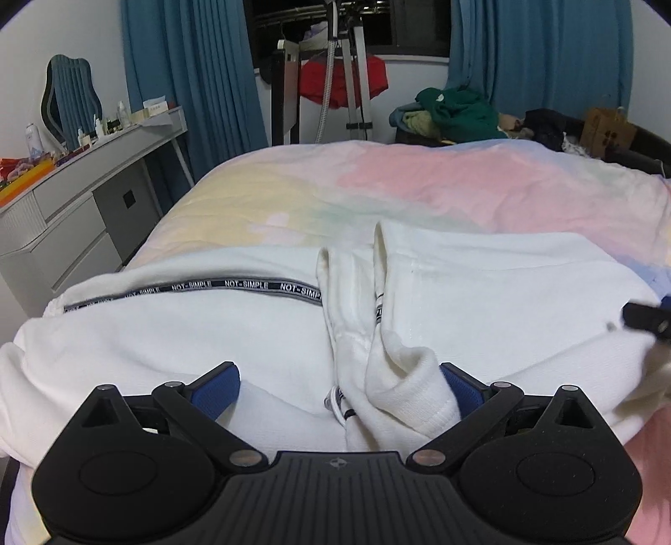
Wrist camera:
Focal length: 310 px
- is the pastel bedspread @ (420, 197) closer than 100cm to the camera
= yes
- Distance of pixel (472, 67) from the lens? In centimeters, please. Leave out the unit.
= 122.6
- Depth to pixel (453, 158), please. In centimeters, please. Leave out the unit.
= 53.6
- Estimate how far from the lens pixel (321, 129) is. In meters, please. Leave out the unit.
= 1.079
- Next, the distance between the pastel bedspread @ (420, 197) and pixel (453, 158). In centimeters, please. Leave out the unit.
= 17.9
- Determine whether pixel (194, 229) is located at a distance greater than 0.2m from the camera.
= yes
